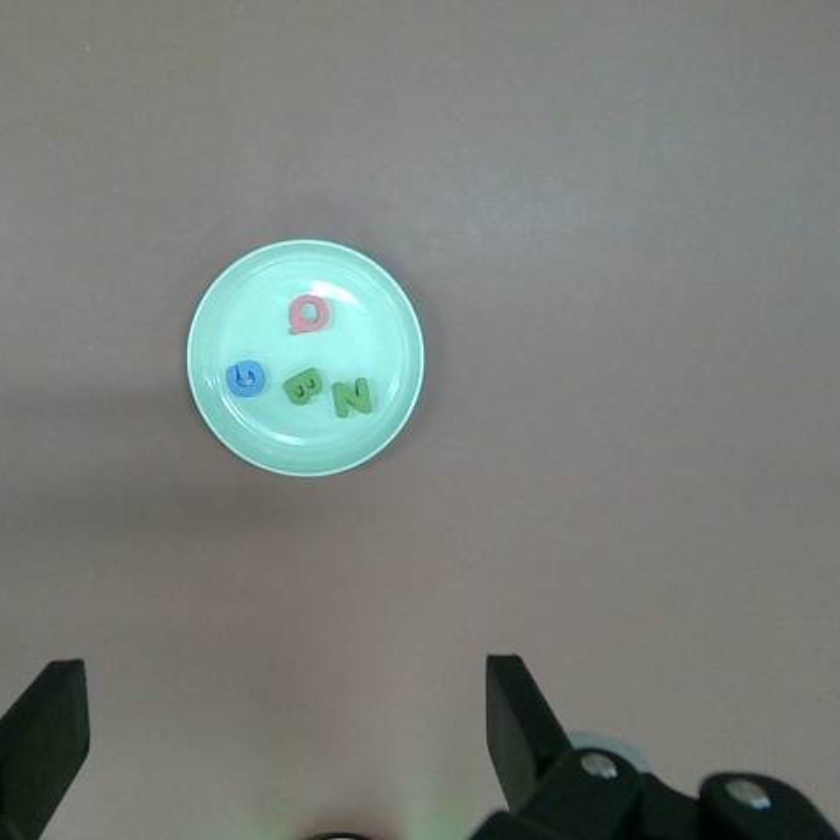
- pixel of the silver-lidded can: Can't see any silver-lidded can.
- pale mint plate pixel: [291, 441]
